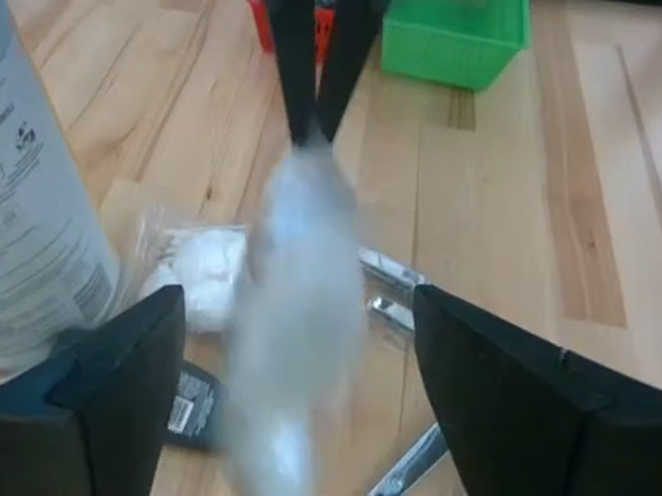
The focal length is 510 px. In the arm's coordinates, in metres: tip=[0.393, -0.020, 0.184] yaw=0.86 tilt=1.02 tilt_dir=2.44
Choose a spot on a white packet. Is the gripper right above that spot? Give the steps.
White packet: at (199, 272)
Going straight down, the gripper lands at: (289, 488)
Gap right in the image ≈ -0.051 m
Gap up in the image ≈ 0.113 m
Image right, in the arm's axes = (cos(yaw), sin(yaw)) = (cos(0.86), sin(0.86)) = (0.652, 0.758)
Image up, in the arm's axes = (-sin(yaw), cos(yaw)) = (-0.758, 0.652)
Move = gap right · image right + gap up · image up = -0.051 · (0.652, 0.758) + 0.113 · (-0.758, 0.652) = (-0.119, 0.035) m
New position = tip + move = (0.393, -0.020) + (-0.119, 0.035) = (0.274, 0.015) m
Distance to move = √((-0.119)² + 0.035²) = 0.124 m
Lined up (within 0.02 m)? 0.124 ≥ 0.02, so no
